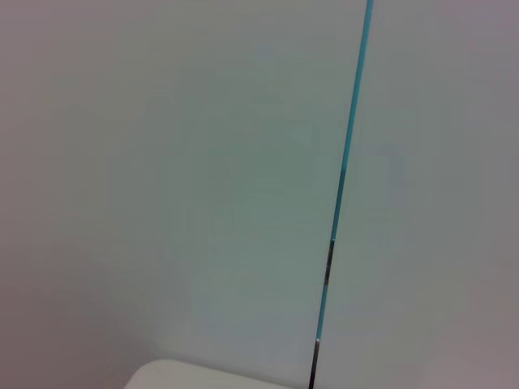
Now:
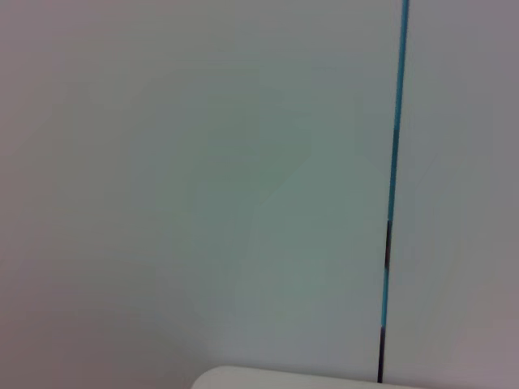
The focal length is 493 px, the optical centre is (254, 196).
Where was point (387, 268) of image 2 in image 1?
[326, 284]
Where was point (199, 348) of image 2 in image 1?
[147, 340]
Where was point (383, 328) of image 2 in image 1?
[317, 342]
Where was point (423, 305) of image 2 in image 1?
[355, 324]
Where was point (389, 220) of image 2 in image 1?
[332, 239]
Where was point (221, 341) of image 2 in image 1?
[168, 336]
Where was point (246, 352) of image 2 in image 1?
[189, 350]
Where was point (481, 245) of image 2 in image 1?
[410, 273]
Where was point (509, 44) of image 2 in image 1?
[446, 97]
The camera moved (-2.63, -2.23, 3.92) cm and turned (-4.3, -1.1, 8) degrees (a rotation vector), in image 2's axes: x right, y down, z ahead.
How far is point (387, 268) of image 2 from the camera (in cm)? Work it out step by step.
Same point in image 1: (326, 284)
Lens distortion: small
Without the rotation = (326, 284) rotated by (4.3, 1.1, -8) degrees = (344, 235)
Parallax in x = 344 − 387 = -43 px
Pixels from centre = 344 − 254 = 90 px
Depth = (focal length × move right − pixels from centre × move ahead) ÷ parallax = (493 × (-2.63) − 90 × 3.92) ÷ (-43) = (-1296.59 − 352.8) ÷ (-43) = -1649.39 ÷ (-43) = 38.4 cm
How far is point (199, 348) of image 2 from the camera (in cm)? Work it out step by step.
Same point in image 1: (147, 340)
Lens distortion: small
Without the rotation = (147, 340) rotated by (4.3, 1.1, -8) degrees = (177, 313)
Parallax in y = 313 − 348 = -35 px
Pixels from centre = 313 − 196 = 117 px
Depth = (focal length × move down − pixels from centre × move ahead) ÷ parallax = (493 × (-2.23) − 117 × 3.92) ÷ (-35) = (-1099.39 − 458.64) ÷ (-35) = -1558.03 ÷ (-35) = 44.5 cm
